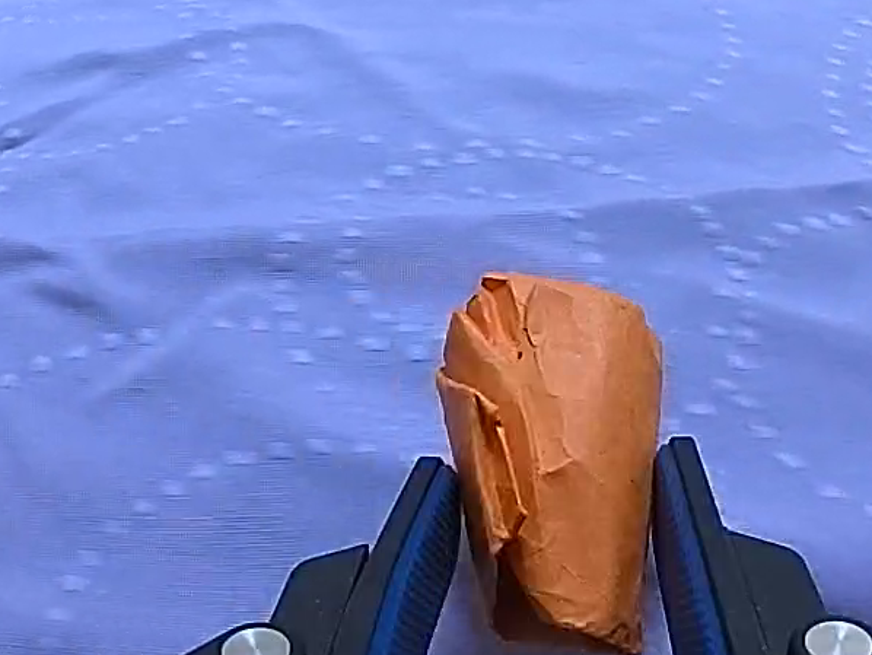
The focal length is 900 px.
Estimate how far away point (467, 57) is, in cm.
24.3
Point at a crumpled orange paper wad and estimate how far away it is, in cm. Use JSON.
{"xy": [556, 452], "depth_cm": 11.0}
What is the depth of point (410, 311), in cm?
18.0
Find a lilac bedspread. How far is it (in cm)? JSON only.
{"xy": [104, 181], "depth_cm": 20.0}
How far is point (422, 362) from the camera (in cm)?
17.1
